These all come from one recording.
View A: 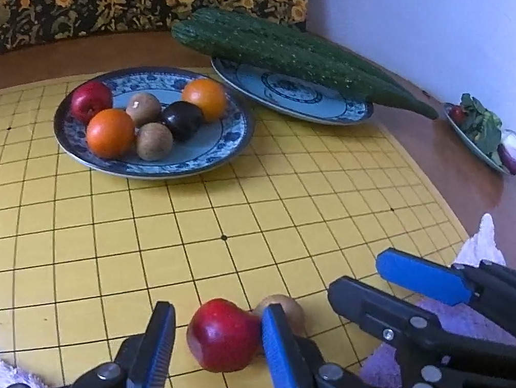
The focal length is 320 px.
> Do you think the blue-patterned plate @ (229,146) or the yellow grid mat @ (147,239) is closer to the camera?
the yellow grid mat
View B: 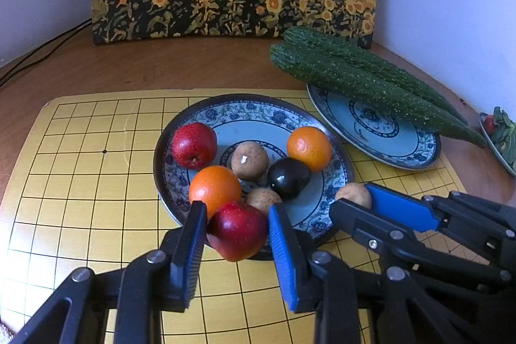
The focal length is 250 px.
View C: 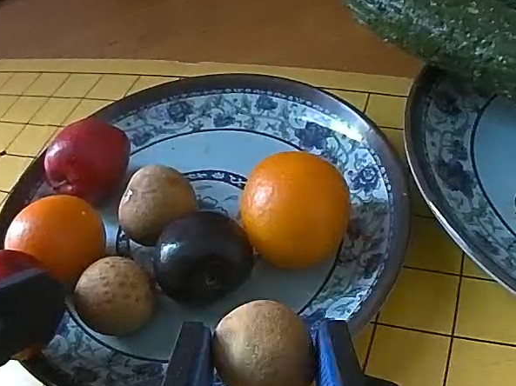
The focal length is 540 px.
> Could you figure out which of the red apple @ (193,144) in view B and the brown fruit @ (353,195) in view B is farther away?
the red apple
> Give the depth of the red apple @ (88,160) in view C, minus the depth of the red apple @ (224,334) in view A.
2.7 inches
